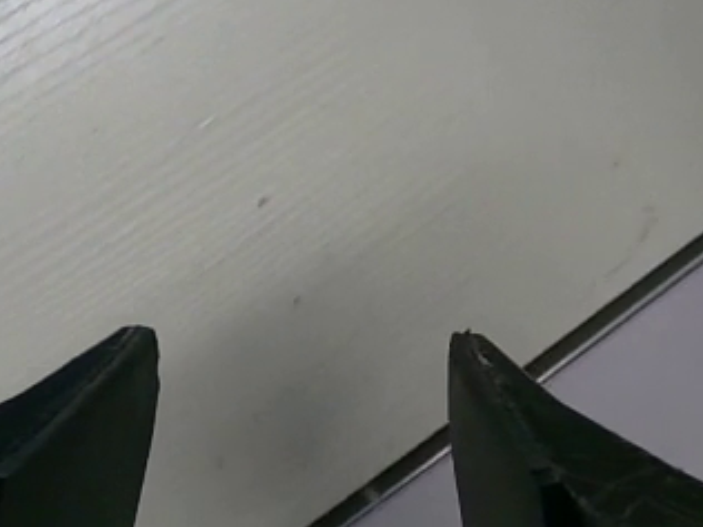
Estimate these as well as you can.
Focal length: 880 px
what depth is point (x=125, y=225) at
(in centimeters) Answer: about 27.3 cm
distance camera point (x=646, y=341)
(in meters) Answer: about 0.318 m
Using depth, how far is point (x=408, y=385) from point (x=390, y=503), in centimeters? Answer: about 4.2 cm
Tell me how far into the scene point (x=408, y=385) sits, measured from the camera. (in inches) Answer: about 11.9 in
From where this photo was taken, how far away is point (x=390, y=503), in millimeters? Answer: about 305 mm
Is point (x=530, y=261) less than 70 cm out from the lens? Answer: yes
